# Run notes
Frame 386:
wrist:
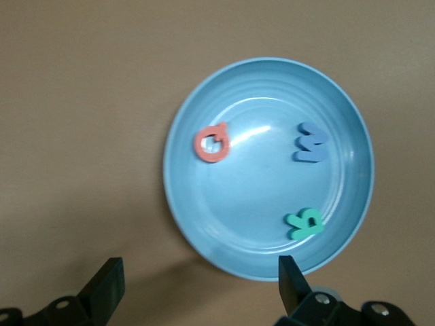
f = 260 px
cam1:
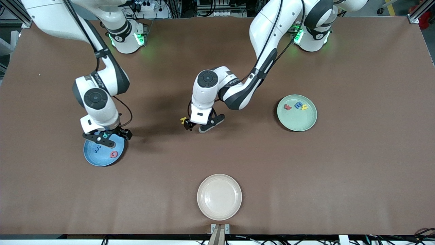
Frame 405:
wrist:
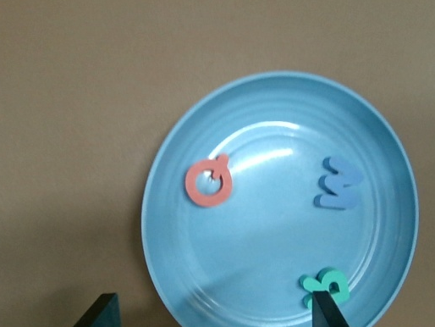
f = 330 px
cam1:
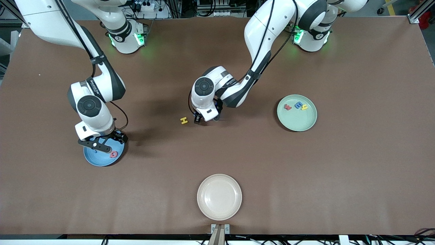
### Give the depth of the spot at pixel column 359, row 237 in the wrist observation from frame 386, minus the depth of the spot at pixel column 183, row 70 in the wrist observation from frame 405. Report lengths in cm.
4.0

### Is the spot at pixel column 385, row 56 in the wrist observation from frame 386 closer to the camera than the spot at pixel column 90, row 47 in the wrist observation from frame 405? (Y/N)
N.

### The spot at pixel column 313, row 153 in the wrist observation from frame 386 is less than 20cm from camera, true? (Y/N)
N.

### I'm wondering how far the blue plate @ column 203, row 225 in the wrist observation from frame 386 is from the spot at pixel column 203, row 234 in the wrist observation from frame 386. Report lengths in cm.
0.8

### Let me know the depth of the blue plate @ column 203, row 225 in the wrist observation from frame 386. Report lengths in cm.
22.9

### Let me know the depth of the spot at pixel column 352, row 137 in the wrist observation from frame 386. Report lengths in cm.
25.7

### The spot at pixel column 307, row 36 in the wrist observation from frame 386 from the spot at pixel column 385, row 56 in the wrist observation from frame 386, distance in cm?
9.6

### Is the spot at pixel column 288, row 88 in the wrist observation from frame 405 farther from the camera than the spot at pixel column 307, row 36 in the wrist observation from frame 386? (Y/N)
N.

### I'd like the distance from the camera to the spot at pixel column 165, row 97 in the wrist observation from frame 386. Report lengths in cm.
23.8

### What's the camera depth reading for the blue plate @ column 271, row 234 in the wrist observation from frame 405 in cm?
23.3

